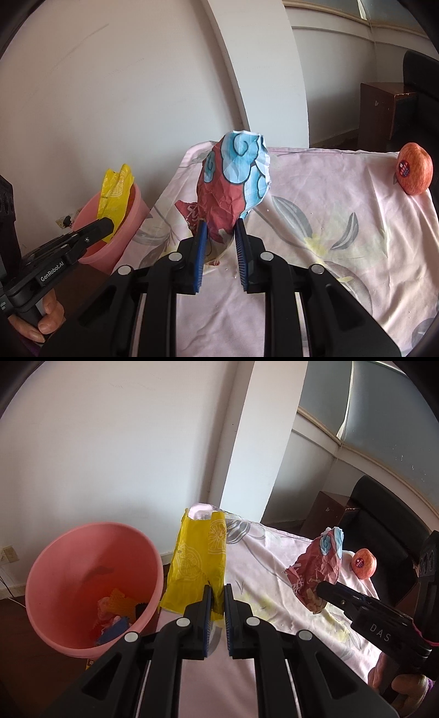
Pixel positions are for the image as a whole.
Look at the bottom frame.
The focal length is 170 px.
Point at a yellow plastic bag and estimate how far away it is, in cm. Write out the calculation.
Pixel: (198, 564)
Edge pixels: (171, 563), (225, 567)
Apparent size = sqrt((225 - 171)**2 + (567 - 563)**2) = 54 px
True size ~ 4.4 cm
Depth = focal length * true size / apparent size = 170 * 4.4 / 54 = 13.9 cm
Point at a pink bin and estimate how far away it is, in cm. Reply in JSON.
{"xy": [90, 589], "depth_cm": 28.1}
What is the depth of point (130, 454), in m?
0.455
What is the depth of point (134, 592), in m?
0.323
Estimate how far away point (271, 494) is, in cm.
112.7
